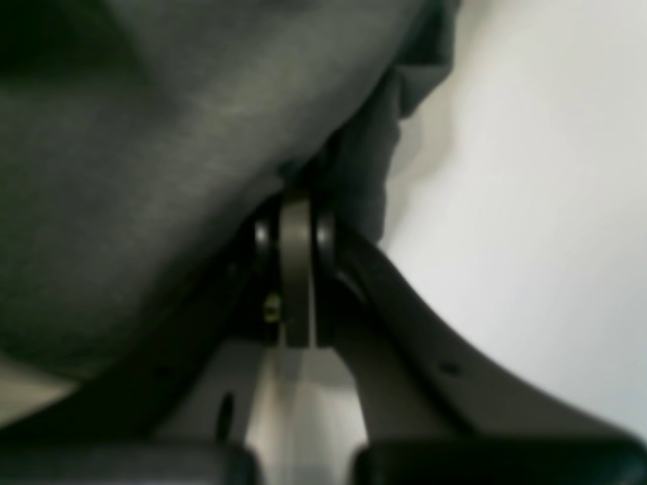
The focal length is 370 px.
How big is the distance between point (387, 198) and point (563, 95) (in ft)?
0.240

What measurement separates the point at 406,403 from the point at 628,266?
0.123 meters

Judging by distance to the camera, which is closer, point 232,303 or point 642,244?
point 232,303

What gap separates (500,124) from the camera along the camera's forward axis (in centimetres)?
12.9

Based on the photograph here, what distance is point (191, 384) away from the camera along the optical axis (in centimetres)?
5.4

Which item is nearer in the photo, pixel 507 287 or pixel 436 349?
pixel 436 349

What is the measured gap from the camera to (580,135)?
134 mm

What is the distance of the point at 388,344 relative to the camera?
0.066m

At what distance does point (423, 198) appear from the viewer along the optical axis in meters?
0.125

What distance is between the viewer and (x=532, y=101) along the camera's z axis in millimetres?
131

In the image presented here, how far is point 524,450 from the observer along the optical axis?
0.039 metres

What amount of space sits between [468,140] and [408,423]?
3.83 inches

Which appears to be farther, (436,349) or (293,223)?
(293,223)

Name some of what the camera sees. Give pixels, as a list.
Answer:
- T-shirt (70, 168)

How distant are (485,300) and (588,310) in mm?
39

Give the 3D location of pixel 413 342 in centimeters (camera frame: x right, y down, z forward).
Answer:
(1.5, 1.7, 6.4)

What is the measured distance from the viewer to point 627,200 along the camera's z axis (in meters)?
0.137

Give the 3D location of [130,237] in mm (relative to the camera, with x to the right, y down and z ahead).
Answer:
(-52, -1, 96)
